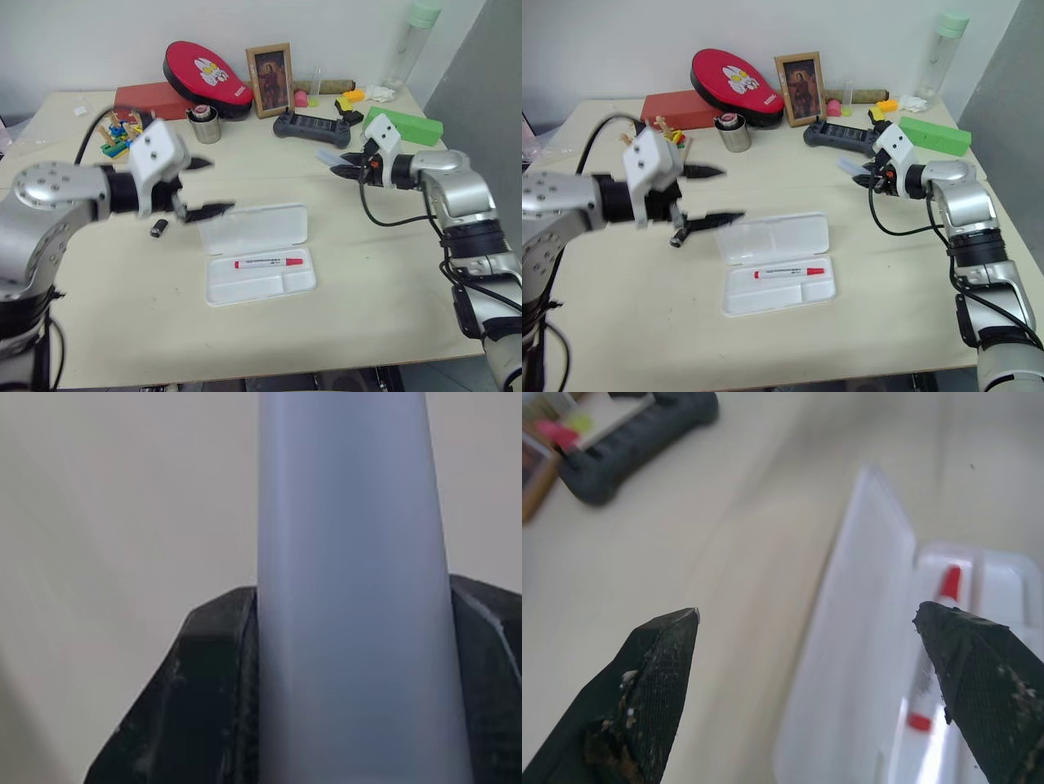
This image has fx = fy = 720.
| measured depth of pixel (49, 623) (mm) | 226 |
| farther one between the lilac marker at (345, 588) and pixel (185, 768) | lilac marker at (345, 588) |
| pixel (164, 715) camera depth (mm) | 68 |
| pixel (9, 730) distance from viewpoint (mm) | 206 |
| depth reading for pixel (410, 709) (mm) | 81 |
